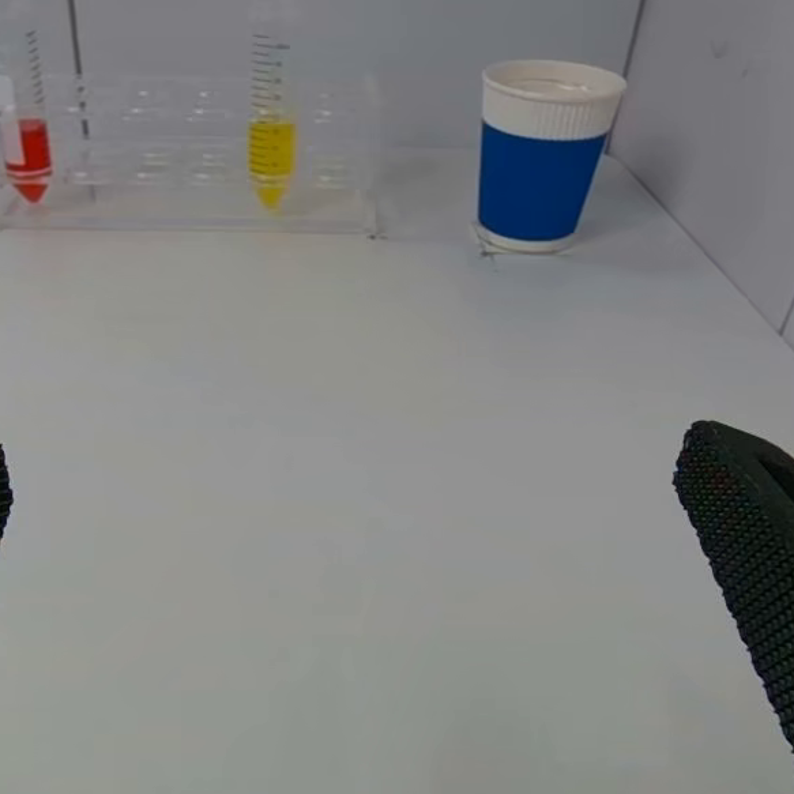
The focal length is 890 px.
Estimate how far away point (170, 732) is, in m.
0.26
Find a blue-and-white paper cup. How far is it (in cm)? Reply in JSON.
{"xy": [549, 104], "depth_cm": 46.0}
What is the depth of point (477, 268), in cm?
50.5
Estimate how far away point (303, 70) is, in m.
0.64
